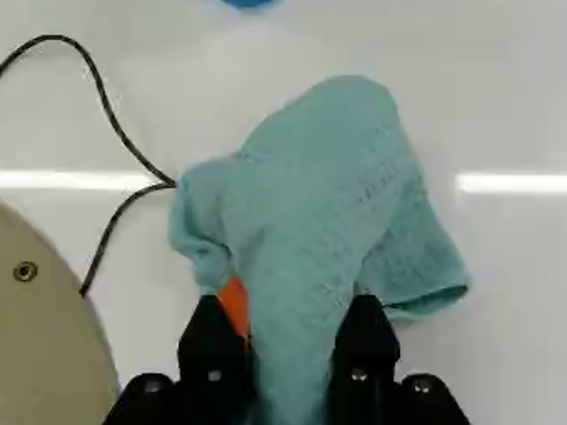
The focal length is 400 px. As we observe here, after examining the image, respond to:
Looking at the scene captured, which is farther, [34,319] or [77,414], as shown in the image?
[34,319]

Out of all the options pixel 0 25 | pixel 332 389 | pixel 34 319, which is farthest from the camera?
pixel 0 25

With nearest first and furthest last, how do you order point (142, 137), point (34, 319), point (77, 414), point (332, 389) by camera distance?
1. point (332, 389)
2. point (77, 414)
3. point (34, 319)
4. point (142, 137)

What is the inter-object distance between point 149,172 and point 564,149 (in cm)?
25.4

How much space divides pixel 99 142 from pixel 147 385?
0.193m

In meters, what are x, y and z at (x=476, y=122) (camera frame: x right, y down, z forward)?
(0.119, -0.056, 0.247)

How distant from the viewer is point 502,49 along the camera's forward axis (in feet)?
0.862

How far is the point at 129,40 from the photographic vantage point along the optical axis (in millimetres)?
290

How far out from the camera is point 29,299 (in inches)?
9.01

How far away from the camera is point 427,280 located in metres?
0.162

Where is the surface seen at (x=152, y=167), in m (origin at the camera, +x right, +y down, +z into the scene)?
(-0.080, -0.027, 0.242)

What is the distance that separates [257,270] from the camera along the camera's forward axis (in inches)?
4.36

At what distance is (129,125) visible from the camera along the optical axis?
268mm

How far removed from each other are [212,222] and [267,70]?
0.554ft

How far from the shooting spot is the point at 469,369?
20.3 cm

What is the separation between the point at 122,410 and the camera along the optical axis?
11.6cm

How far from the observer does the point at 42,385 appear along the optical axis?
0.209m

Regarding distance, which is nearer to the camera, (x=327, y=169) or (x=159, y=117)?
(x=327, y=169)

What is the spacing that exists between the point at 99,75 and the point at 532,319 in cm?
29.5

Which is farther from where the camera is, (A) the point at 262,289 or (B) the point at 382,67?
(B) the point at 382,67

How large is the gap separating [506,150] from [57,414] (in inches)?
11.41

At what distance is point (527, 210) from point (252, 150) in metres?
0.180

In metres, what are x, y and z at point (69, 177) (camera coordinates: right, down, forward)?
(-0.140, -0.023, 0.259)
